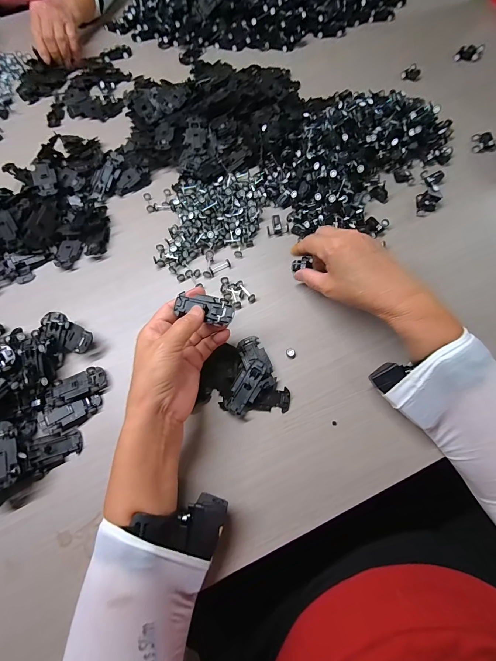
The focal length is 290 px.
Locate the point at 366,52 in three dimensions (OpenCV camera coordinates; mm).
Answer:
(247, -579, 612)

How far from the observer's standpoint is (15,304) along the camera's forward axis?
16.00 inches

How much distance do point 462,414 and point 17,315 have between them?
0.531 m

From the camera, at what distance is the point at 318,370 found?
34.7 centimetres

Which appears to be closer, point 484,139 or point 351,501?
point 351,501

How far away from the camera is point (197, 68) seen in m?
0.579

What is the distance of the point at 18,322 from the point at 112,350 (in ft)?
0.444

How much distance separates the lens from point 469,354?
0.266 m

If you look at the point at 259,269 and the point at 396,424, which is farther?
the point at 259,269

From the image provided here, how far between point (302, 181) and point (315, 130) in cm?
10.4

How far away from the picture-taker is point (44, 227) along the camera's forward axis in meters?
0.413

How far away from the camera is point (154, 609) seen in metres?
0.231

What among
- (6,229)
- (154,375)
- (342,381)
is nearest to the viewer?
(154,375)

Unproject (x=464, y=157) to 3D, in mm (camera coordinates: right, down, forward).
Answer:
(335, -268, 457)

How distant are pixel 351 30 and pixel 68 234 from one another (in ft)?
2.294

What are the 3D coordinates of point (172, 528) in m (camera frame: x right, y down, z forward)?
(-0.065, 0.170, 0.254)

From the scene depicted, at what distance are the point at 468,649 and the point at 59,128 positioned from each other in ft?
2.856

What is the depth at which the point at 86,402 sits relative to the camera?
344 mm

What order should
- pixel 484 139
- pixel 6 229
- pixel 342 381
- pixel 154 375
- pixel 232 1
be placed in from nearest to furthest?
1. pixel 154 375
2. pixel 342 381
3. pixel 6 229
4. pixel 484 139
5. pixel 232 1

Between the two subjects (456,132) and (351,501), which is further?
(456,132)

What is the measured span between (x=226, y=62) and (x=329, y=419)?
0.686 metres

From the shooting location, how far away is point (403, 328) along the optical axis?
0.944ft

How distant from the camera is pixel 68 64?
590 millimetres
